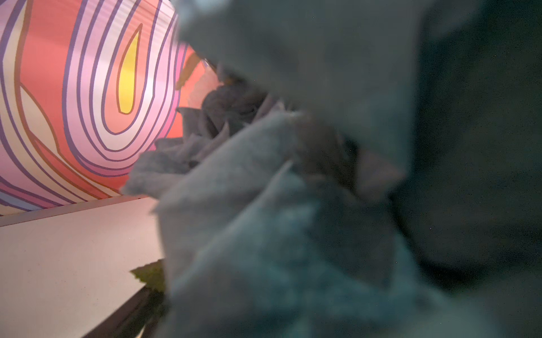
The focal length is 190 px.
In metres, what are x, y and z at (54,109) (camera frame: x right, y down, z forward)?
(-0.333, -0.080, 0.288)

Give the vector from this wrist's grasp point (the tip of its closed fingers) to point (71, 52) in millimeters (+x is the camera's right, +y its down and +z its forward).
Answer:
(-289, -203, 178)

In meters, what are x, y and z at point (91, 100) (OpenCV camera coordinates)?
(-0.304, -0.103, 0.317)

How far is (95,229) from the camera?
0.34 meters

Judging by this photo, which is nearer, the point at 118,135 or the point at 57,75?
the point at 57,75

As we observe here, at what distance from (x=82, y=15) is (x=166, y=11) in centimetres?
11.9

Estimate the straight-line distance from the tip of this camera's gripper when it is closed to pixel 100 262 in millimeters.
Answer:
358

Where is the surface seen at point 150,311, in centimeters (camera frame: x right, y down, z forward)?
(-4.7, 5.2, 7.2)

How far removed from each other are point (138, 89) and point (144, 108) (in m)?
0.04

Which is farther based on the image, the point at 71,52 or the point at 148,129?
the point at 148,129

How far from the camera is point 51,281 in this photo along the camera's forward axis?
0.844 feet

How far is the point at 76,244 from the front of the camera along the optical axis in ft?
1.01

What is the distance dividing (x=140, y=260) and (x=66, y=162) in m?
0.21

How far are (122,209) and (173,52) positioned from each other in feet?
1.06

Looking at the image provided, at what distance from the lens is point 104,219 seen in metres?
0.36

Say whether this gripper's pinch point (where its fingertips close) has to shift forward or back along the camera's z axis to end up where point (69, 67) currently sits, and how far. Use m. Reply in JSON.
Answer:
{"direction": "forward", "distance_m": 0.183}

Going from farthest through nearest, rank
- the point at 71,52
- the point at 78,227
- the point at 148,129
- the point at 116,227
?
1. the point at 148,129
2. the point at 116,227
3. the point at 78,227
4. the point at 71,52

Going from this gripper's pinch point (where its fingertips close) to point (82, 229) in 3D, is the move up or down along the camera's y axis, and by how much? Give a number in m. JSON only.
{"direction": "down", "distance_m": 0.053}

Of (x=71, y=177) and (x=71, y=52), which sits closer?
(x=71, y=52)

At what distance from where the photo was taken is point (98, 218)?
0.36 metres

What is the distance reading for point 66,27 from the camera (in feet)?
0.84

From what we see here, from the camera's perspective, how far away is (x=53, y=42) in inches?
10.03

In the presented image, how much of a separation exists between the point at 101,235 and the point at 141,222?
0.07m

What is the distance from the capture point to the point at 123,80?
33.7 cm

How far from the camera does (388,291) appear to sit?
0.06 m

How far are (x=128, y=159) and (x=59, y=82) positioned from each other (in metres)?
0.17

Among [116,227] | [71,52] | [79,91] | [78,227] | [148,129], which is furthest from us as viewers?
[148,129]
